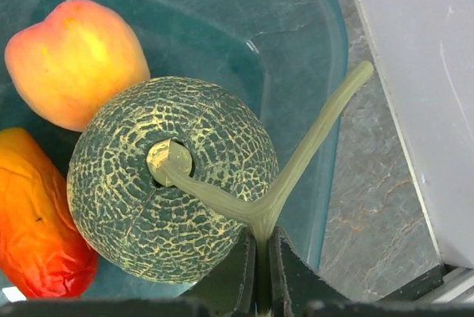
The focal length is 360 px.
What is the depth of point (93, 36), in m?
0.205
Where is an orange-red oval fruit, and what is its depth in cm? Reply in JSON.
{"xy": [28, 212], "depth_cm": 20.9}
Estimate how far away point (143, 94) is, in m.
0.168
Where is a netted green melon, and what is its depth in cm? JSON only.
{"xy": [170, 178], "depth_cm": 15.2}
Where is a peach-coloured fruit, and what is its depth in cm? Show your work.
Pixel: (74, 62)
Edges: (25, 101), (125, 22)
Size in the image = √((125 - 25)² + (101 - 22)²) = 127 px
Physical size ≈ 7.7 cm
Distance = focal length · physical size / size in the image = 360 · 7.7 / 127 = 21.8 cm
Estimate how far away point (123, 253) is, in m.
0.160
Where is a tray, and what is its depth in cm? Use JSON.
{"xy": [299, 41], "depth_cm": 28.2}
